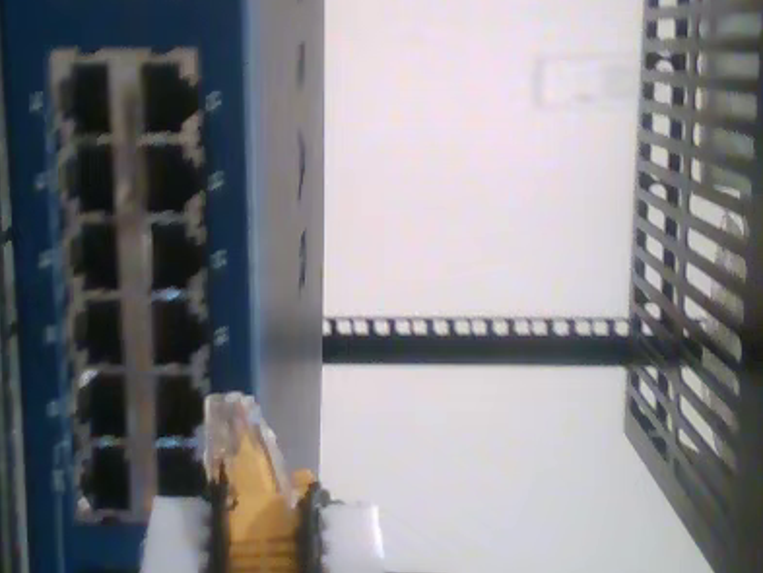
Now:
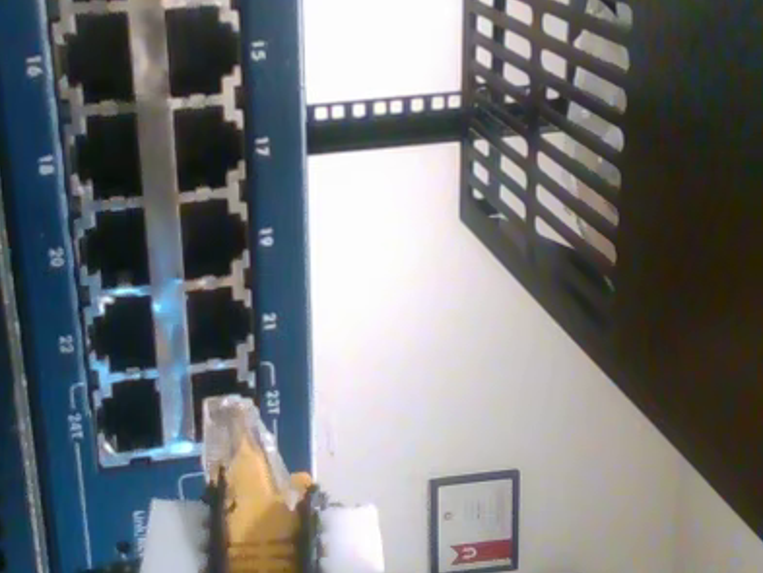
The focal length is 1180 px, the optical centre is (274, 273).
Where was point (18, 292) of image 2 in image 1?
[20, 360]
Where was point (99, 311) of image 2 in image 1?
[84, 383]
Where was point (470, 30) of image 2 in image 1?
[638, 248]
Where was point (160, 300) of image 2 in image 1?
[132, 379]
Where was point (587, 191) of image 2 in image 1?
[717, 401]
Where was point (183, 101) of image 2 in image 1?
[156, 217]
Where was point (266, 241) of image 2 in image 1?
[222, 338]
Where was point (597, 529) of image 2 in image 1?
out of view
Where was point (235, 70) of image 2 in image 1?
[199, 195]
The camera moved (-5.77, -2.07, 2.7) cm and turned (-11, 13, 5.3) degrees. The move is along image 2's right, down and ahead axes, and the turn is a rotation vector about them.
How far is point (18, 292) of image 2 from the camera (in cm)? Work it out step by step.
Same point in image 1: (20, 360)
Lens distortion: small
Without the rotation = (20, 360) rotated by (11, -13, -5.3) degrees = (-282, 168)
Parallax in x = -282 - 18 = -300 px
Pixels from centre = -282 - 274 = -556 px
Depth = (focal length * move right - pixels from centre * move ahead) / parallax = (1180 * (-5.77) - (-556) * 2.7) / (-300) = (-6808.6 - (-1501.2)) / (-300) = -5307.4 / (-300) = 17.7 cm
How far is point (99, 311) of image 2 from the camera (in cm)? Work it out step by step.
Same point in image 1: (84, 383)
Lens distortion: small
Without the rotation = (84, 383) rotated by (11, -13, -5.3) degrees = (-205, 186)
Parallax in x = -205 - 99 = -304 px
Pixels from centre = -205 - 274 = -479 px
Depth = (focal length * move right - pixels from centre * move ahead) / parallax = (1180 * (-5.77) - (-479) * 2.7) / (-304) = (-6808.6 - (-1293.3)) / (-304) = -5515.3 / (-304) = 18.1 cm
